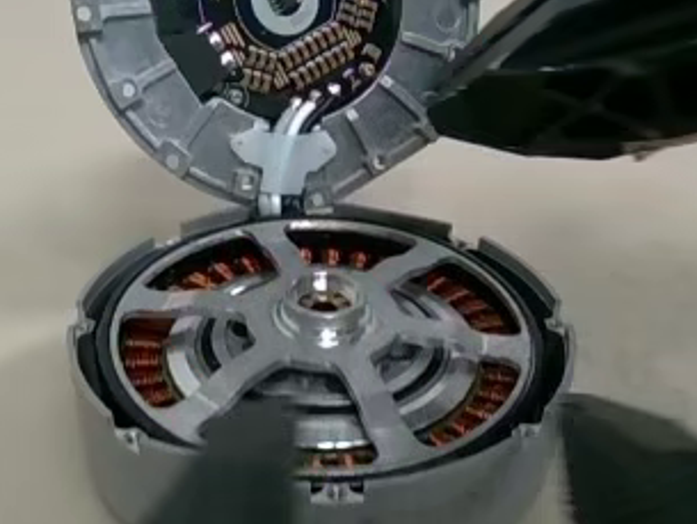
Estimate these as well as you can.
Question: Is the camera more than 3.8 cm away from the spot at pixel (668, 456)? (Y/N)
Answer: Y

Question: Estimate how far the spot at pixel (668, 456) lies from the spot at pixel (325, 300) in the physical scene. Measure in centimeters. Just the number.
Answer: 9

Question: From the camera's point of view, is the spot at pixel (405, 429) more than 9 cm away? (Y/N)
Answer: Y

Question: The spot at pixel (398, 136) nearer to the lens than the spot at pixel (659, 495)? (Y/N)
Answer: N

Question: Camera distance of the spot at pixel (65, 225), in centimeters? Just the number.
Answer: 25

Question: Find the depth of the spot at pixel (325, 300). Measure in centimeters. Just the number.
Answer: 17

Question: Say whether the spot at pixel (325, 1) is located less than 9.5 cm from the camera that shot this. (Y/N)
Answer: N

